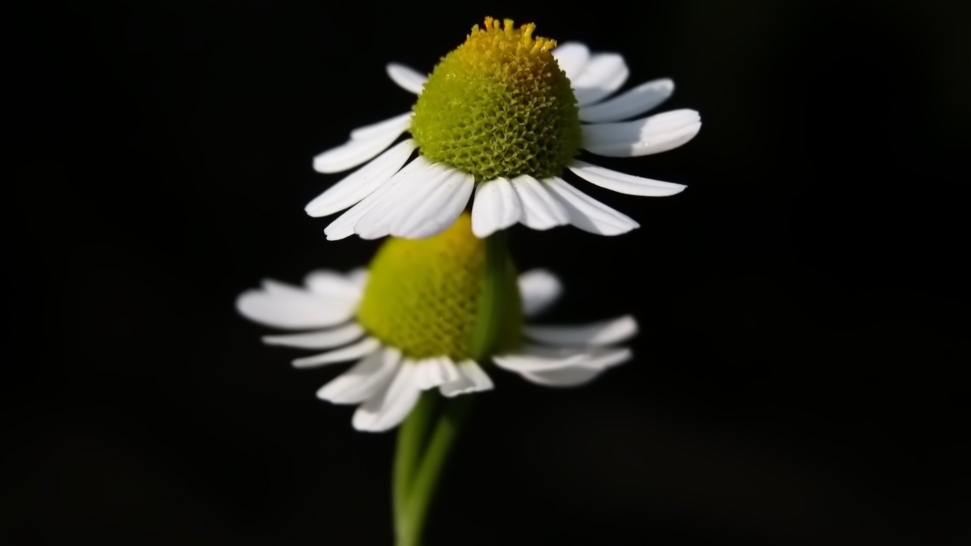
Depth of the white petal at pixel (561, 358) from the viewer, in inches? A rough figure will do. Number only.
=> 3
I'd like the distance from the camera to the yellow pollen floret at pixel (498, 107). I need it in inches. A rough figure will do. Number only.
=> 3
